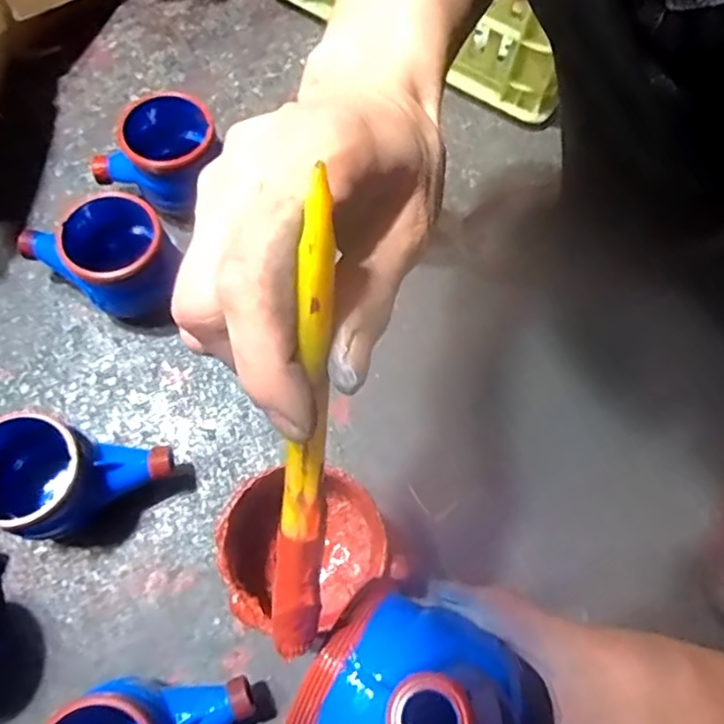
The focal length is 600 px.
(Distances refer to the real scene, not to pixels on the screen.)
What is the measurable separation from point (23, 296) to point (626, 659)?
1.729 ft

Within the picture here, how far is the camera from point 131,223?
0.511 metres

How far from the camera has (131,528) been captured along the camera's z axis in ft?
1.532

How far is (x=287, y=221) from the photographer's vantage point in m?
0.152

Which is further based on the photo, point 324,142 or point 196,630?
point 196,630

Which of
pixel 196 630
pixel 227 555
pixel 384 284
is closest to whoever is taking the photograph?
pixel 384 284

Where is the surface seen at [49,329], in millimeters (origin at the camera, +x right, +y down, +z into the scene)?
(-270, -28, 518)

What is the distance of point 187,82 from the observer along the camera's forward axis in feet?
2.009

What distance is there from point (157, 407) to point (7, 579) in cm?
16.6

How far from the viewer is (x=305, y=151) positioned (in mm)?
164

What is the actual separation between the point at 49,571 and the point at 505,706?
371mm

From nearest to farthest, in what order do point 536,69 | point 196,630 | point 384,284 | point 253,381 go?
point 253,381 < point 384,284 < point 196,630 < point 536,69

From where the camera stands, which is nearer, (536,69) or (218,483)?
(218,483)

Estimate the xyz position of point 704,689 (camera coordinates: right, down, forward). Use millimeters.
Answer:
(128, 123, 225)

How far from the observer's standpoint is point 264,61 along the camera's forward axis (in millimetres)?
629

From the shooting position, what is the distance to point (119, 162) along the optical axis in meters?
0.525

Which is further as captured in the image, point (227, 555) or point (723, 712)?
point (227, 555)

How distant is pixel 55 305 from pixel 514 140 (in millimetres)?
471

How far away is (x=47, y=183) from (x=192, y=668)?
45.0 cm

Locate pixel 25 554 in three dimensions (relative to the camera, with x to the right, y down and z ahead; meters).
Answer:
(-0.257, 0.147, 0.457)

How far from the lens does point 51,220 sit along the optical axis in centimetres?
55.7

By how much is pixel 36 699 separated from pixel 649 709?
0.406 meters

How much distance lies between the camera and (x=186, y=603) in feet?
1.483
